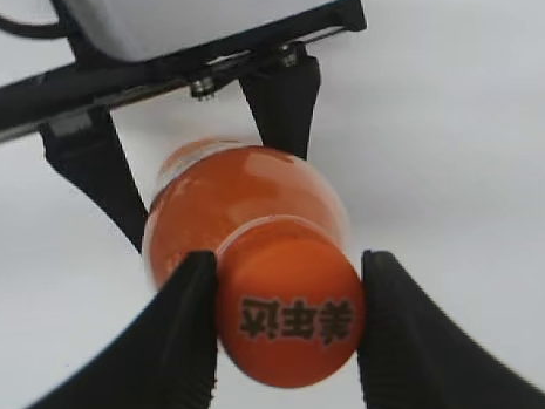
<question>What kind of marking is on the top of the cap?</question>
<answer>Dark Chinese characters</answer>
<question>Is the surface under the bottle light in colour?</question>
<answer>Yes, it is.</answer>
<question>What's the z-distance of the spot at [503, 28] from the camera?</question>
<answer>36.3cm</answer>
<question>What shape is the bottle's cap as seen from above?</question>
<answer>Round</answer>
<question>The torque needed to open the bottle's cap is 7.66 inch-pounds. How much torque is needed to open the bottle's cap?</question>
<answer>It takes 7.66 inch-pounds of torque to open the cap.</answer>
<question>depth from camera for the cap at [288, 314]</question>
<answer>10.6cm</answer>
